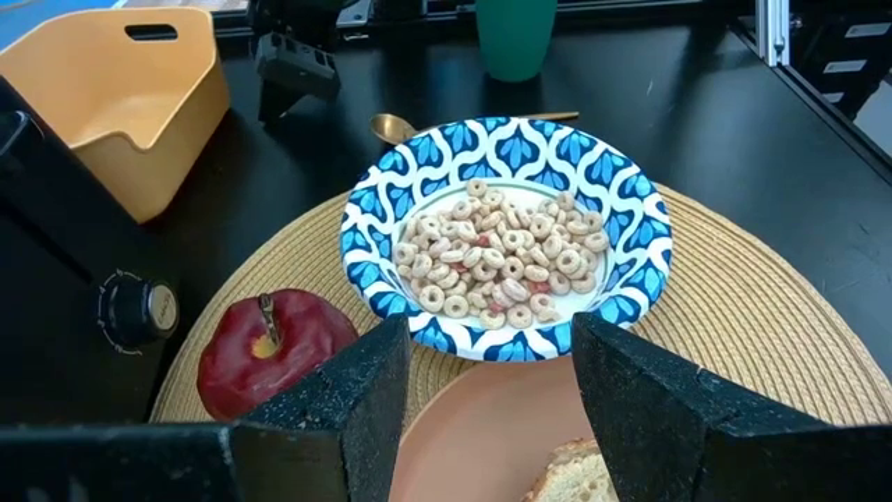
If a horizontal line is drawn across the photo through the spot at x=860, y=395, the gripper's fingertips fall above it.
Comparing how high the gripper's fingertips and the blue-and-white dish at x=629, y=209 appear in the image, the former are lower.
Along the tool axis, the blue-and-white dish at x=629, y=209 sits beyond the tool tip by 16.2 cm.
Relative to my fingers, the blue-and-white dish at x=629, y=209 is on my right.
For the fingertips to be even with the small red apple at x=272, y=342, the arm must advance 5.3 cm.
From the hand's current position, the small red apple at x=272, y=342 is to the left.
